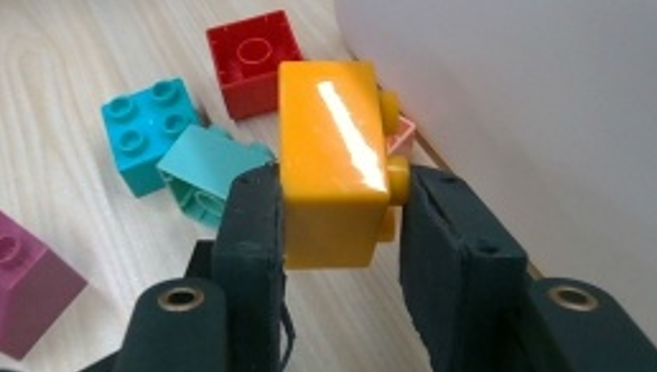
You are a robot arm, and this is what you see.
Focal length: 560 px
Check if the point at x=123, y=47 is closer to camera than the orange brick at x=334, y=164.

no

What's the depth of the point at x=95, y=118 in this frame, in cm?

22 cm

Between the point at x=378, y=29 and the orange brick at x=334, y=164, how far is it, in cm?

10 cm

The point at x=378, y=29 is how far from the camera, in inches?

7 in

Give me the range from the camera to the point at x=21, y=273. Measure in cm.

15 cm

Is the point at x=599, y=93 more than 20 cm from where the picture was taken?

no

